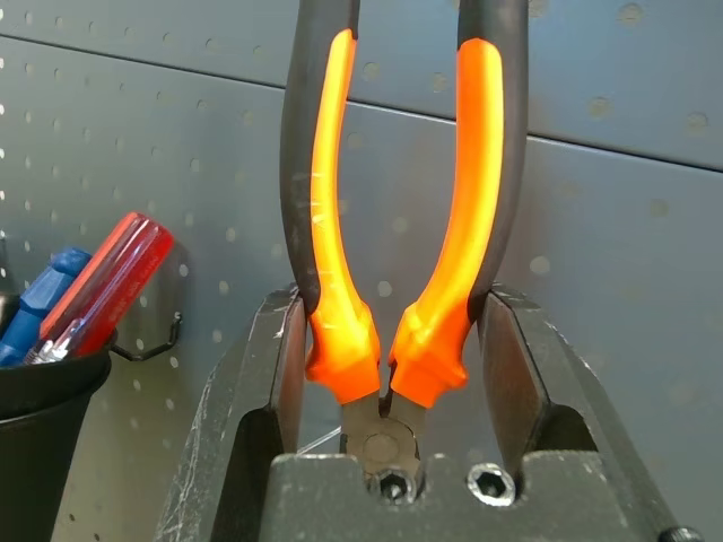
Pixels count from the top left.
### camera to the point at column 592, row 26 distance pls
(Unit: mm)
Approx. 127 millimeters.

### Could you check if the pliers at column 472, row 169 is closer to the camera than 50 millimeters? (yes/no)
No.

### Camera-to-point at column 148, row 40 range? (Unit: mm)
Approx. 202 millimeters.

